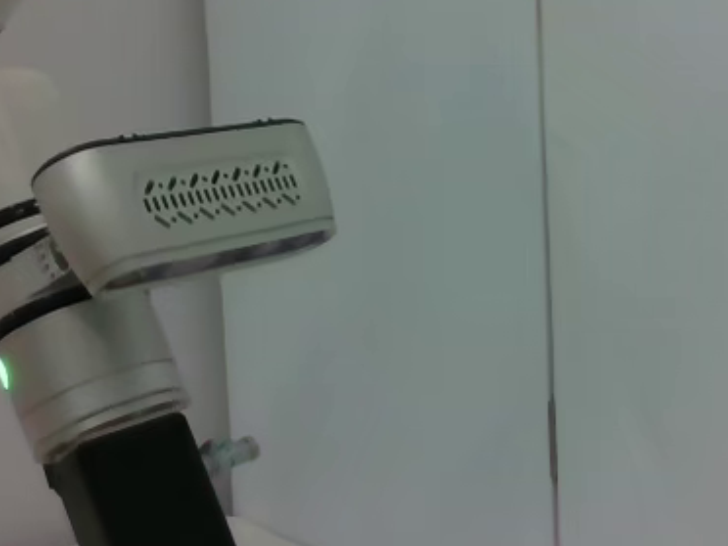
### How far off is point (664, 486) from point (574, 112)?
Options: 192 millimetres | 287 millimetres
192 millimetres

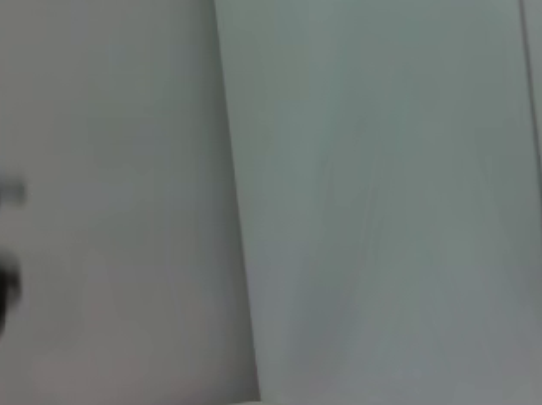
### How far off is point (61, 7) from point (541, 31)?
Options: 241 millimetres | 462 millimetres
462 millimetres

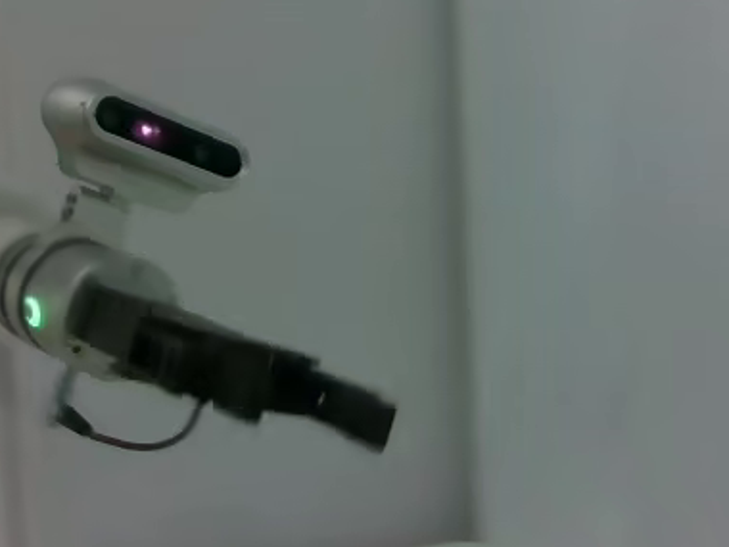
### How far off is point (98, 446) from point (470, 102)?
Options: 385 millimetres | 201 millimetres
385 millimetres

